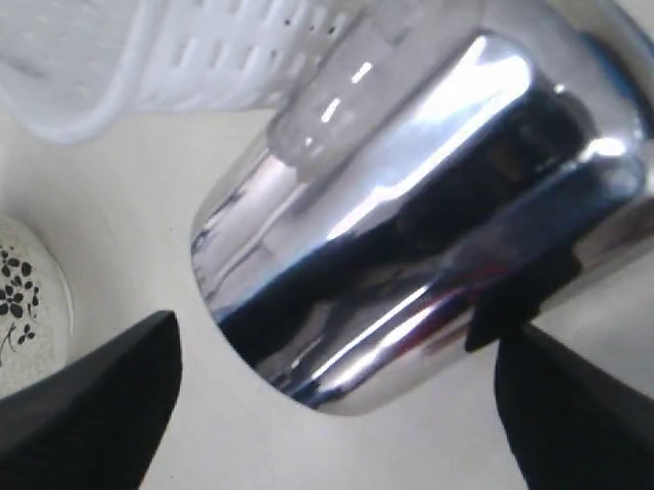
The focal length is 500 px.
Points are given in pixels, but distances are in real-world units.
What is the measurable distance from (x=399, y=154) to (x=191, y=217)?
0.420 ft

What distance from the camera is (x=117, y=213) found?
0.212m

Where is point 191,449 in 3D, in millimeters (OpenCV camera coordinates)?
(-55, 92, 206)

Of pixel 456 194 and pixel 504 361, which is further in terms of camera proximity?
pixel 504 361

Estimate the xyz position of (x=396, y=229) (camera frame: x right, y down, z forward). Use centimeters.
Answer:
(1.1, 0.1, 7.9)

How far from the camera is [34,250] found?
21.4 cm

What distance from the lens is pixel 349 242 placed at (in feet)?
0.268

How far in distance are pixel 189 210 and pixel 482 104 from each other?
0.139m

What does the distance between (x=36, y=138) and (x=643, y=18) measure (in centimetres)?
23.9

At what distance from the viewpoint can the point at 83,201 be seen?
22.3cm

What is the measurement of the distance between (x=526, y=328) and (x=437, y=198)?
50mm

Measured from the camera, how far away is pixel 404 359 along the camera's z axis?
95mm

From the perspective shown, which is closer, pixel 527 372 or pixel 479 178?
pixel 479 178

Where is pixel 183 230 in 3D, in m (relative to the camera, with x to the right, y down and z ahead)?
(-0.054, 0.002, 0.191)

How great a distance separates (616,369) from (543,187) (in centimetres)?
7.0

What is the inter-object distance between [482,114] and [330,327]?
1.76 inches

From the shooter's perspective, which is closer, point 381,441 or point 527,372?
point 527,372

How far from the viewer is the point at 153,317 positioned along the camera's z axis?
4.35 inches

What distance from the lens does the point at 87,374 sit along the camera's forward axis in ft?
0.279

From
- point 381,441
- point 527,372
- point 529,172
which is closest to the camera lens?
point 529,172

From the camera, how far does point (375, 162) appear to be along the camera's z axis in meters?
0.077

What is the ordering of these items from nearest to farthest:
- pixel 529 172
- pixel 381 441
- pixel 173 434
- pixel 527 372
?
pixel 529 172 → pixel 527 372 → pixel 381 441 → pixel 173 434

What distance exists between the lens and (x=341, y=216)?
8.1cm
